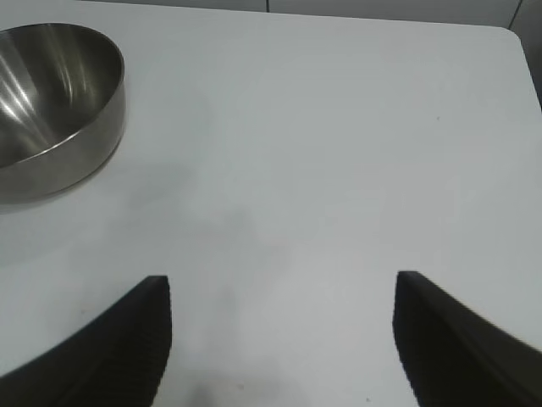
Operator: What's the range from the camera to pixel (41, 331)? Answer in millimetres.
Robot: Depth: 325mm.
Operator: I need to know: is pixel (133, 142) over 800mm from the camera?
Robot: no
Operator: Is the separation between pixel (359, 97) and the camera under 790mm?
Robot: yes
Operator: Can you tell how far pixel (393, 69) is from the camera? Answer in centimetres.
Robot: Around 55.7cm.
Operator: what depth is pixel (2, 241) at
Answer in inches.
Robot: Somewhere near 14.9in.
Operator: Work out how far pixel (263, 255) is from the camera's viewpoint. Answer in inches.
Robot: The depth is 14.6in.
